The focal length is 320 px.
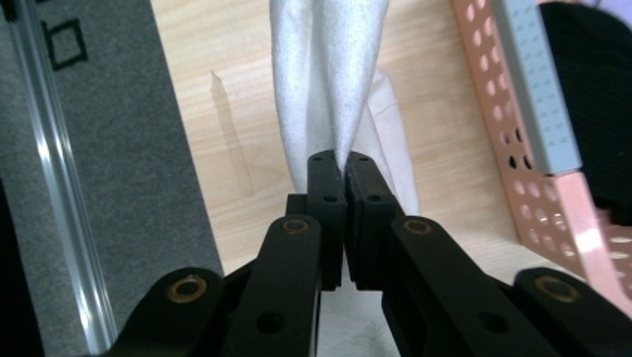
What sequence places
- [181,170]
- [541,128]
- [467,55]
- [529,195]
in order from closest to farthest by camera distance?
[541,128]
[529,195]
[467,55]
[181,170]

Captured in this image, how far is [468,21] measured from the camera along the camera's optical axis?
18.9cm

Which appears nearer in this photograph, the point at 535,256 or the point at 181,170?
the point at 535,256

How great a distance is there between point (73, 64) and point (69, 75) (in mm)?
32

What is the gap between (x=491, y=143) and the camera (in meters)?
0.208

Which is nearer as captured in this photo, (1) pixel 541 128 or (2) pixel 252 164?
(1) pixel 541 128

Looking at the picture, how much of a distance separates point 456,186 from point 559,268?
84 millimetres

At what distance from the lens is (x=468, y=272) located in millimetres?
61

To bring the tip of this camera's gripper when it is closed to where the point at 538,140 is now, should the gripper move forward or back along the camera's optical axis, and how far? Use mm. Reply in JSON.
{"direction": "forward", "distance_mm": 20}

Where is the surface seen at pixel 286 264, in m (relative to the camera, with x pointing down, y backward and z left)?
(0.017, -0.063, 0.006)

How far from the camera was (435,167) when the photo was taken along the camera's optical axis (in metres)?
0.214

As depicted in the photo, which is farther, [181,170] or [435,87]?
[181,170]

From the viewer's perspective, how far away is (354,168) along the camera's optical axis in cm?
10.2

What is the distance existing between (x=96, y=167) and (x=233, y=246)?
0.890m

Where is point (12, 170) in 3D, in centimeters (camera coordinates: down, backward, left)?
(-2.4, -91.7, 86.6)

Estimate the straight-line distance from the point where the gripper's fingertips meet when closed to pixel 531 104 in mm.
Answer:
85

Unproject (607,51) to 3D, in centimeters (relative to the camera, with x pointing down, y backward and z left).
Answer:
(-7.2, -18.0, -16.3)

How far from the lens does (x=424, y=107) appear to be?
21.3 centimetres

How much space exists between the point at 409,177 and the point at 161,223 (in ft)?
2.791

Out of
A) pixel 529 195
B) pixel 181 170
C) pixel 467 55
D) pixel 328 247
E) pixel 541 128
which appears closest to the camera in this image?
pixel 328 247

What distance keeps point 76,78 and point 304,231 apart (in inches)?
43.74

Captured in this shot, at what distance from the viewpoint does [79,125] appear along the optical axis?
2.987 ft

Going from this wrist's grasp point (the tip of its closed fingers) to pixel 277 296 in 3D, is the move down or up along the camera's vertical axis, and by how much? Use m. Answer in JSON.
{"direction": "down", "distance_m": 0.018}

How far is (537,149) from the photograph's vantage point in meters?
0.133

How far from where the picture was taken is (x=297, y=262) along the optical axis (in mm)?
64

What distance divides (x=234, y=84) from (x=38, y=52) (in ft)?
3.390

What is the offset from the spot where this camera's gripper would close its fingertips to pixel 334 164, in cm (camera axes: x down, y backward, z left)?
(-0.7, 0.5, 0.4)
